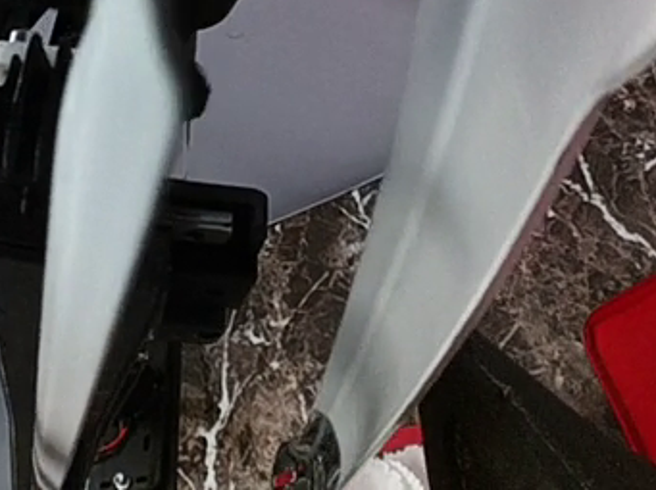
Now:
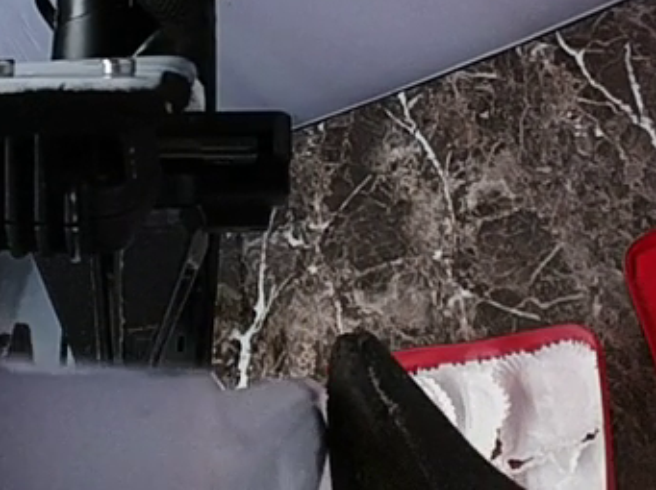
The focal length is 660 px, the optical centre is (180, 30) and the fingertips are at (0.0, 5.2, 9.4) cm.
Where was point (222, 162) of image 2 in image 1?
[195, 237]
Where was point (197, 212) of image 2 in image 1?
[162, 299]
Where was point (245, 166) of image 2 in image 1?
[217, 245]
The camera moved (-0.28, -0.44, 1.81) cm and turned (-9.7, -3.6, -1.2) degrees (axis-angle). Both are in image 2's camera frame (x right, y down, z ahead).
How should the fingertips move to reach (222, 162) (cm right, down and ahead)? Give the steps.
In image 1: (195, 237)
Lens distortion: too large to triangulate
Depth by eye ~ 18.5 cm
Right of the camera = (x - centre x) * depth / focal length = (222 - 180) * 18.5 / 660 = 1.2 cm
Down from the camera = (y - centre y) * depth / focal length = (162 - 30) * 18.5 / 660 = 3.7 cm
Offset = (right, down, depth) - fingertips = (1.2, 3.7, 18.5) - (0.0, 5.2, 9.4) = (1.2, -1.5, 9.1) cm
Is that point where the fingertips would close? no
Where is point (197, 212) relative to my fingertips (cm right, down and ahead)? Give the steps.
In image 1: (162, 299)
Lens distortion: too large to triangulate
Depth by eye ~ 17.5 cm
Right of the camera ~ 0.5 cm
Down from the camera ~ 5.0 cm
Offset = (right, down, depth) - fingertips = (0.5, 5.0, 17.5) - (0.0, 5.2, 9.4) = (0.5, -0.2, 8.1) cm
Is that point where the fingertips would close? no
